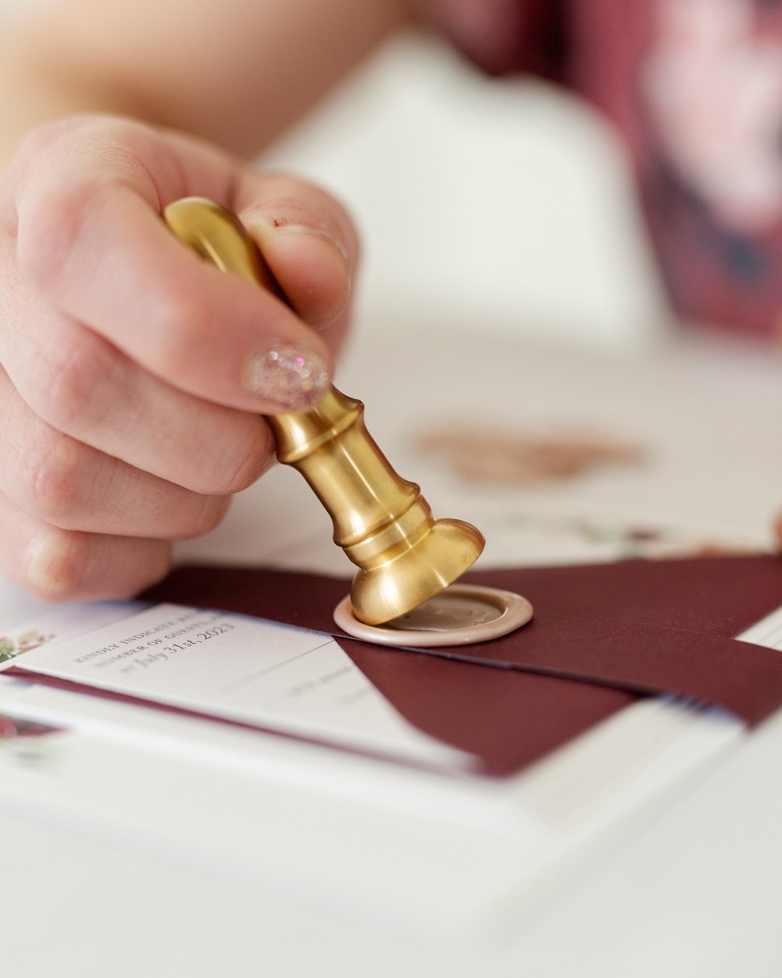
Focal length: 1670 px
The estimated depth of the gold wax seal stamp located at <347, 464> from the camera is 25.0 cm.
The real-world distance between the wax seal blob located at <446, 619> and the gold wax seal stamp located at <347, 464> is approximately 3.4 cm.
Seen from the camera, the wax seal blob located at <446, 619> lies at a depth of 26.8 cm.
